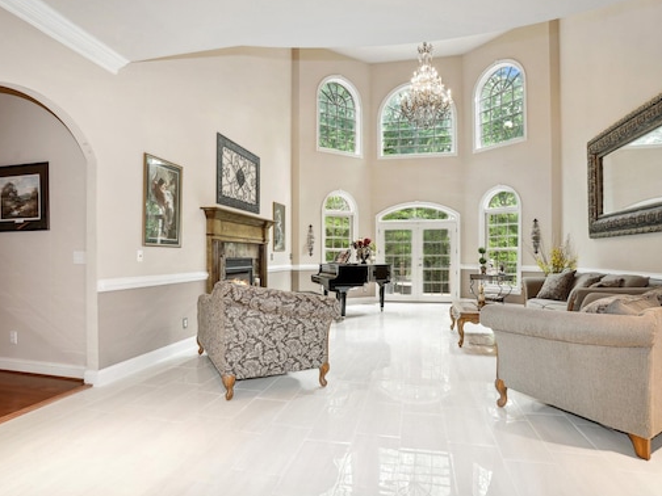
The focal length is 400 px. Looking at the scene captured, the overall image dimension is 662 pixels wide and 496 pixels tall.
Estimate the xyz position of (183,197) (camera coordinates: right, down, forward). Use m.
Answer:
(-1.69, -0.58, 4.56)

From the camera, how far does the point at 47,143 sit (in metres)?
3.59

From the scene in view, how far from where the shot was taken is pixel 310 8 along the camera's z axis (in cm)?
266

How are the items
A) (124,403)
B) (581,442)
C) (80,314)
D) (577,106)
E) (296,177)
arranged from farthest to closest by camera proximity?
(296,177) > (577,106) > (80,314) > (124,403) > (581,442)

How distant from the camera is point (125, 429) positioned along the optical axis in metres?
2.47

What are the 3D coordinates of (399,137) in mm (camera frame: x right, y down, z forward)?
(1585, -2549, 9309)

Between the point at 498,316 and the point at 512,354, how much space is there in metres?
0.29

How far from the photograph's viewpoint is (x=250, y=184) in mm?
6308

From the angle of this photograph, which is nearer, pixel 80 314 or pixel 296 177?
pixel 80 314

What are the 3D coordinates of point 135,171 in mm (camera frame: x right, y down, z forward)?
(-1879, -737, 3838)

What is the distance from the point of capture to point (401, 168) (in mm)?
9184

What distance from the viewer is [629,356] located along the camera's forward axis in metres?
2.16

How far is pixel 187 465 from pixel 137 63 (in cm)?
362

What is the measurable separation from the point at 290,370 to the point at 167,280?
6.18 feet

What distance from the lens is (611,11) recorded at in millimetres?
5394

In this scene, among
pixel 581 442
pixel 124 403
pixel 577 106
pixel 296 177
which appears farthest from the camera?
pixel 296 177

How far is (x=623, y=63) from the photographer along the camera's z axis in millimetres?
5106

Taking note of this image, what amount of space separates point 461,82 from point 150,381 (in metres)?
8.71

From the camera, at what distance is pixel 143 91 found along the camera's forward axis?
3.97 metres

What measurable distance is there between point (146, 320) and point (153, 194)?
1.27 meters

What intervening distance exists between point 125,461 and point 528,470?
2.11 meters

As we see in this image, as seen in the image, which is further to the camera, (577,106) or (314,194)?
(314,194)
